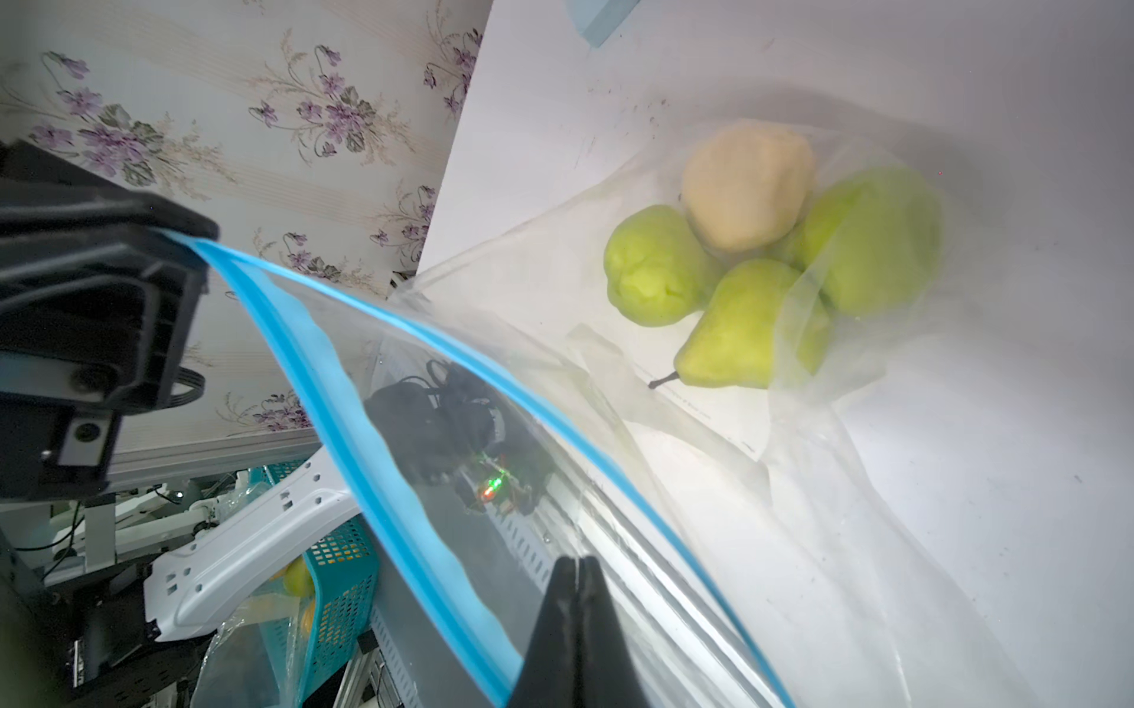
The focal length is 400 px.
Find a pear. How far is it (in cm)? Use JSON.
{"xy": [663, 274], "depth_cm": 24.6}
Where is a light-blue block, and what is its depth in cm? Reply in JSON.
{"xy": [592, 28], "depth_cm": 36.8}
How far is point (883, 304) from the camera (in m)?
0.216
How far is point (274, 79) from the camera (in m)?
0.443
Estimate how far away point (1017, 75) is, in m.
0.206
